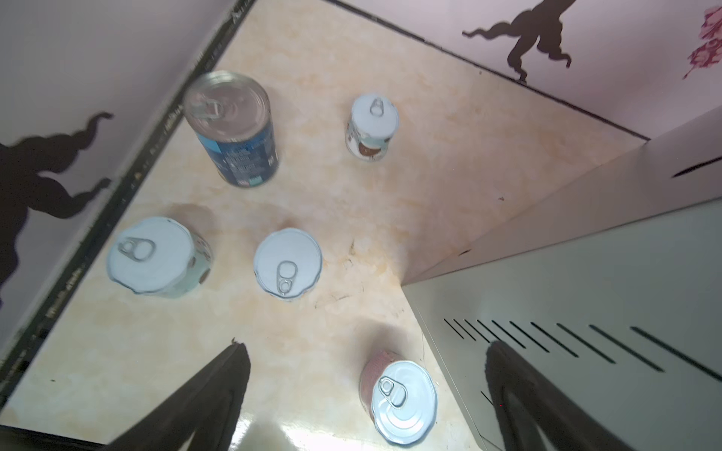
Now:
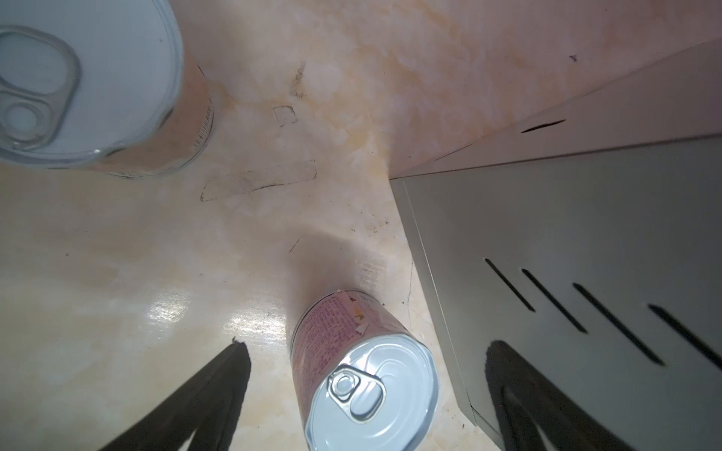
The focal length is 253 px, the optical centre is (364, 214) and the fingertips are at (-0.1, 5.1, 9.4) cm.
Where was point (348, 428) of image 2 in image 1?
[392, 411]
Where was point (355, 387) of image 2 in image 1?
[392, 388]
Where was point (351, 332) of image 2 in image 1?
[387, 363]
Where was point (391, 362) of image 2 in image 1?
[409, 377]
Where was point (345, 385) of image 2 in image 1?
[386, 387]
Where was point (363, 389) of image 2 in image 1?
[396, 390]
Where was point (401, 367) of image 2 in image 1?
[414, 380]
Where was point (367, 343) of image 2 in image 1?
[394, 364]
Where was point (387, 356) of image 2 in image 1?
[406, 374]
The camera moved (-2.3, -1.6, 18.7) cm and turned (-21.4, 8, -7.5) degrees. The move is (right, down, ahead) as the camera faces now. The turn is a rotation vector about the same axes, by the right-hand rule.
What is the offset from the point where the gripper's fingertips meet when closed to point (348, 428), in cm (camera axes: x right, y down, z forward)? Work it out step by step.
In image 1: (392, 411)
Lens distortion: small
With the camera's turn undone = (392, 411) rotated by (21.4, -8, 7.5) degrees = (339, 289)
Parallax in y = 289 - 428 = -139 px
Pixels from centre = 289 - 214 = 75 px
Depth = (focal length · move down - pixels from centre · move ahead) / parallax = (253 · (-1.6) - 75 · 18.7) / (-139) = (-404.8 - 1402.5) / (-139) = -1807.3 / (-139) = 13.0 cm
Right of the camera ≈ -0.8 cm
Down from the camera ≈ 10.3 cm
Offset = (right, down, depth) - fingertips = (-0.8, 10.3, 13.0) - (-0.1, 5.1, 9.4) = (-0.7, 5.2, 3.6) cm
Would closing now pinch that exact spot? no
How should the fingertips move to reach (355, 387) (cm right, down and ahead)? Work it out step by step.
In image 1: (392, 388)
Lens distortion: small
With the camera's turn undone = (392, 388) rotated by (21.4, -8, 7.5) degrees = (341, 273)
Parallax in y = 273 - 387 = -114 px
Pixels from centre = 273 - 214 = 59 px
Depth = (focal length · move down - pixels from centre · move ahead) / parallax = (253 · (-1.6) - 59 · 18.7) / (-114) = (-404.8 - 1103.3) / (-114) = -1508.1 / (-114) = 13.2 cm
Right of the camera ≈ -0.5 cm
Down from the camera ≈ 8.4 cm
Offset = (right, down, depth) - fingertips = (-0.5, 8.4, 13.2) - (-0.1, 5.1, 9.4) = (-0.4, 3.3, 3.8) cm
Would closing now pinch that exact spot? no
